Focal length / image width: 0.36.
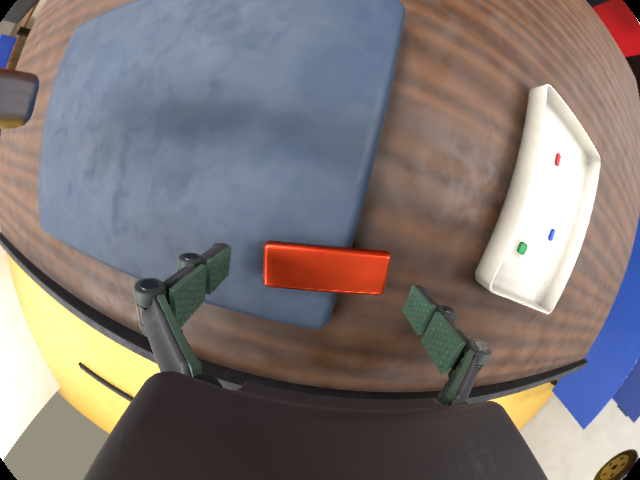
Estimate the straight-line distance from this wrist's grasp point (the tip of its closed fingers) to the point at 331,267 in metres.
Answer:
0.01

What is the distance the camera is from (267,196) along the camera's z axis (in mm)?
174

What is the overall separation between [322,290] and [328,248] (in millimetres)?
35

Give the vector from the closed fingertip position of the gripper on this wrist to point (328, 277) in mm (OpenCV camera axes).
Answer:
(5, -2, 11)

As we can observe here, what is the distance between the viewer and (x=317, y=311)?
0.20 m

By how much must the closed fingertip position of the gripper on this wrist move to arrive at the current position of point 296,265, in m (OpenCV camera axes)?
(-0.019, -0.011, 0.008)

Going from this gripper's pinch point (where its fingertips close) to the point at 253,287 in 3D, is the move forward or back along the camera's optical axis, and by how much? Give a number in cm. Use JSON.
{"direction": "forward", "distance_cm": 2.7}

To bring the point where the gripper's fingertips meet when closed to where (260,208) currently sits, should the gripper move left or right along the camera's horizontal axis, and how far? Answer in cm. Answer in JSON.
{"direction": "left", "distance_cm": 4.7}

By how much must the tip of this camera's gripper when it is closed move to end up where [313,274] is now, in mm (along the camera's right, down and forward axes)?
(-6, -4, 11)

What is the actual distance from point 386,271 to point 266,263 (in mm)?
94

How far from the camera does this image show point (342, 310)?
0.23 meters

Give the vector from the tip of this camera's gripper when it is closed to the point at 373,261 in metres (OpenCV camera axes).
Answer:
(0.040, -0.014, 0.008)

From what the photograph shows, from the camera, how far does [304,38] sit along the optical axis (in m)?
0.14

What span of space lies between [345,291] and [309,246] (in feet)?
0.15

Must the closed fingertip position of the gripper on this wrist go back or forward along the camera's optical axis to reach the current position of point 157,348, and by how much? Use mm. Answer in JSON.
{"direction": "back", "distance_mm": 104}

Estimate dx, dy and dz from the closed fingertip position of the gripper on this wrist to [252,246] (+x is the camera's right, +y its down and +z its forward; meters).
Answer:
(-0.056, -0.025, 0.017)

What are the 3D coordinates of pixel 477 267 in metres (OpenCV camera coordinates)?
(0.176, 0.031, 0.218)

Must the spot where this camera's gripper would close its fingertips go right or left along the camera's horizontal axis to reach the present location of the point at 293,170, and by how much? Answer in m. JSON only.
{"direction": "left", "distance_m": 0.021}

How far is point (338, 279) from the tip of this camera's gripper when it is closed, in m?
0.02

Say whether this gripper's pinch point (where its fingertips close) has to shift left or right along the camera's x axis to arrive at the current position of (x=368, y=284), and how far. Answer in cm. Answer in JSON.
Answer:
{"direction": "right", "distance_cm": 3.7}
